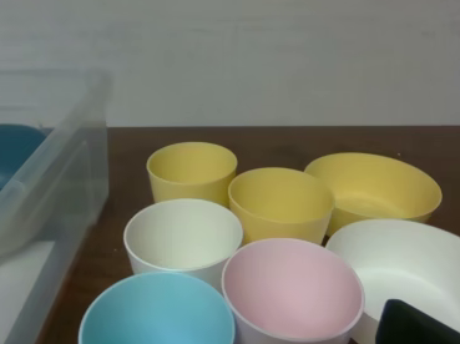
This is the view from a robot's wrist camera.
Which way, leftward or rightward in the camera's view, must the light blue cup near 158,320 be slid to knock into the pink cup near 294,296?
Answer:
Rightward.
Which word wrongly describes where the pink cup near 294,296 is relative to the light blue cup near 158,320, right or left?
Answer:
Left.
